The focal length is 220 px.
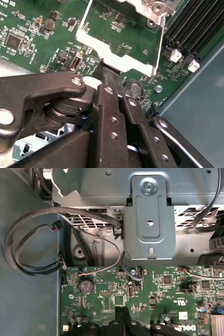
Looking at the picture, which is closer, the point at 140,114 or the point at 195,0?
the point at 140,114

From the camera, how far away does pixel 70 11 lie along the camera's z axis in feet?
0.596

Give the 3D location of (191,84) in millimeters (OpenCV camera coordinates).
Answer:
(76, 1, 218)

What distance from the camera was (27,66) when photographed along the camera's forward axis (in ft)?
0.671

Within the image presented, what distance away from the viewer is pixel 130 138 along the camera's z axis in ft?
0.344

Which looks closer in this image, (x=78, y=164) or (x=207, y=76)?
(x=78, y=164)

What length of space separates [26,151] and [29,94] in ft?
0.284

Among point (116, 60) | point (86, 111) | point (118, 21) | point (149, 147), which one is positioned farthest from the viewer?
point (118, 21)

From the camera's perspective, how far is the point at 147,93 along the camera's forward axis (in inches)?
9.11

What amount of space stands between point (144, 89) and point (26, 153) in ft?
0.429

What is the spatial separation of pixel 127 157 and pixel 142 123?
34 millimetres

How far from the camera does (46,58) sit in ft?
0.663

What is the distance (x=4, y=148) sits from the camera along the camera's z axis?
0.065 meters

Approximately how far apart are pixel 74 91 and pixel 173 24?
0.124m

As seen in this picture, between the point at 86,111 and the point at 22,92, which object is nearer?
the point at 22,92

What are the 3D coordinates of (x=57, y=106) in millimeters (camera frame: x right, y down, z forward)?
(-27, 11, 107)

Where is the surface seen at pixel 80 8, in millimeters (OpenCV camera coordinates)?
(-27, -63, 181)

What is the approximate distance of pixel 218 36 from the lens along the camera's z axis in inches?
8.01

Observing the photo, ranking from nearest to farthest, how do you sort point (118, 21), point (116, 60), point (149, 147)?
point (149, 147)
point (116, 60)
point (118, 21)

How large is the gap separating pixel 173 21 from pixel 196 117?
8.5 centimetres

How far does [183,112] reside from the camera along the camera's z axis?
210 mm

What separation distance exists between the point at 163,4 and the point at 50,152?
0.501 ft

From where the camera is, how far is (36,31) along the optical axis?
7.41 inches
